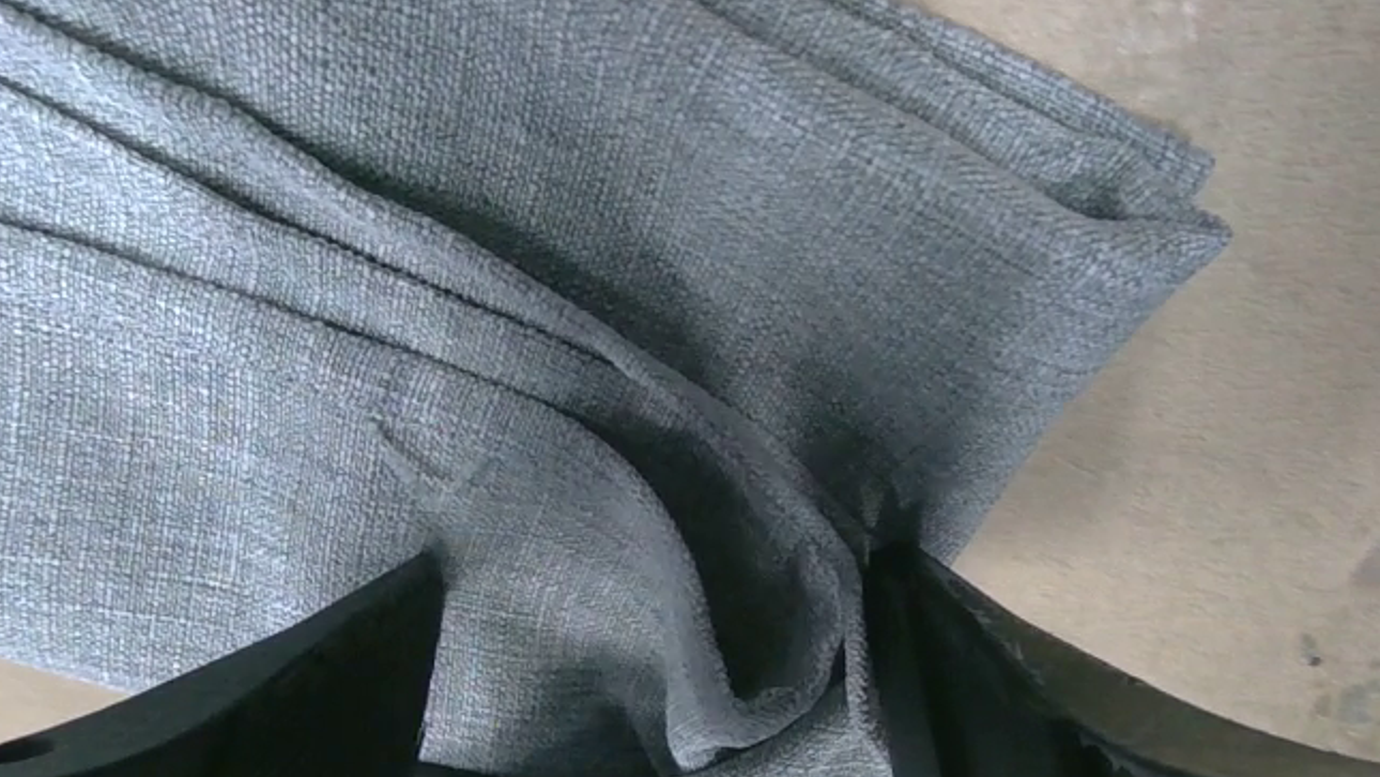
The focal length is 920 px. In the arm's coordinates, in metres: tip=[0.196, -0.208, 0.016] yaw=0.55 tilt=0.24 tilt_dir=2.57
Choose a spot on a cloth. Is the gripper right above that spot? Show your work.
Cloth: at (454, 221)
Going straight down, the gripper lands at: (669, 566)
Gap right in the image ~ -0.026 m
Gap up in the image ~ 0.058 m
Image right, in the arm's axes = (cos(yaw), sin(yaw)) = (cos(0.55), sin(0.55)) = (0.853, 0.523)
Image up, in the arm's axes = (-sin(yaw), cos(yaw)) = (-0.523, 0.853)
Move = gap right * image right + gap up * image up = -0.026 * (0.853, 0.523) + 0.058 * (-0.523, 0.853) = (-0.053, 0.036) m
Goal = tip + move = (0.196, -0.208) + (-0.053, 0.036) = (0.143, -0.172) m
Length of the move = sqrt((-0.053)**2 + 0.036**2) = 0.064 m
Lined up (within 0.02 m)? 0.064 >= 0.02, so no
